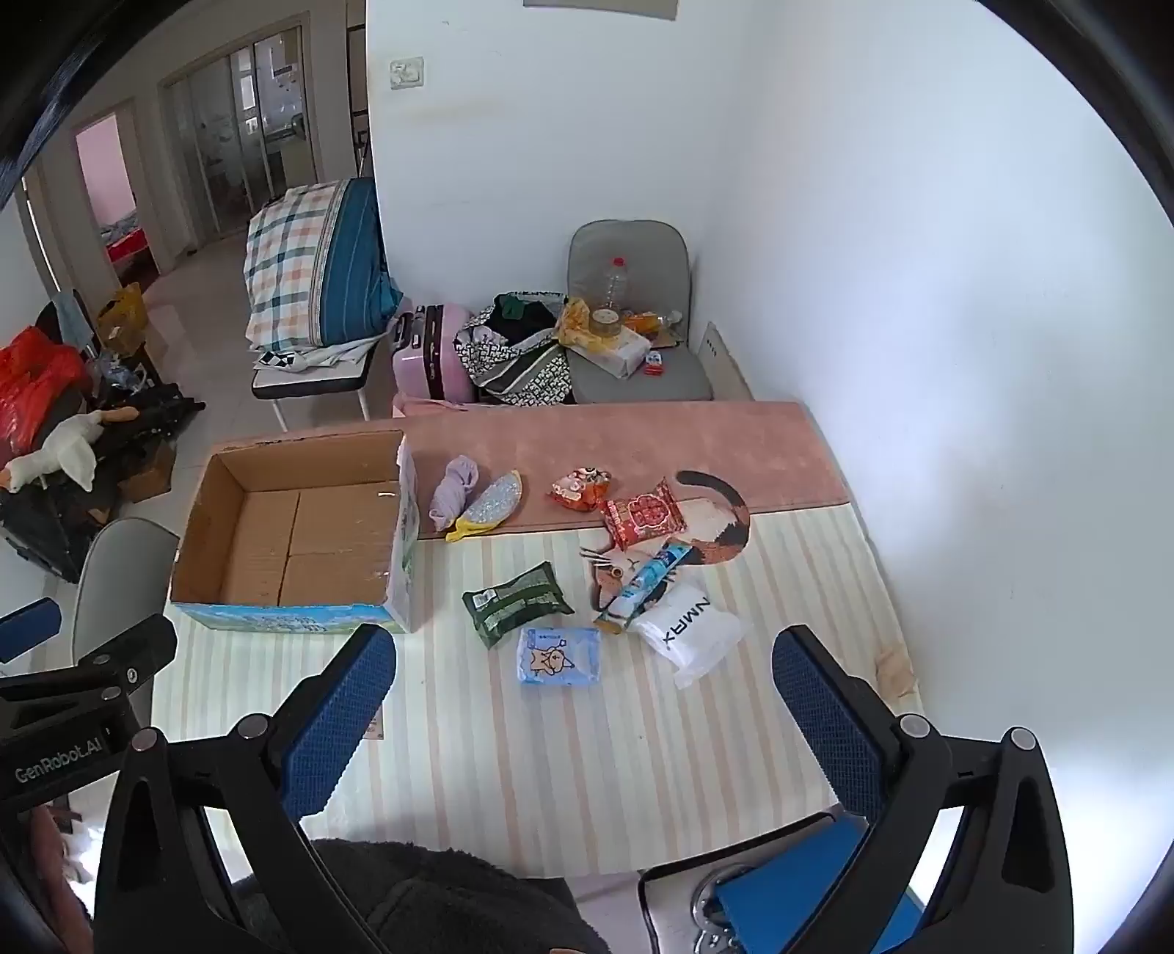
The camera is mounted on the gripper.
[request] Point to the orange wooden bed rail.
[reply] I can't see the orange wooden bed rail here.
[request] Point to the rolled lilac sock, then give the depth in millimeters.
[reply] <451, 489>, 640 mm
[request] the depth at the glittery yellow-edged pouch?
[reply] It's about 638 mm away.
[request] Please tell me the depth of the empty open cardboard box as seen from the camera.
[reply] Its depth is about 597 mm.
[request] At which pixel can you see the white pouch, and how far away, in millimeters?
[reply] <690, 630>, 581 mm
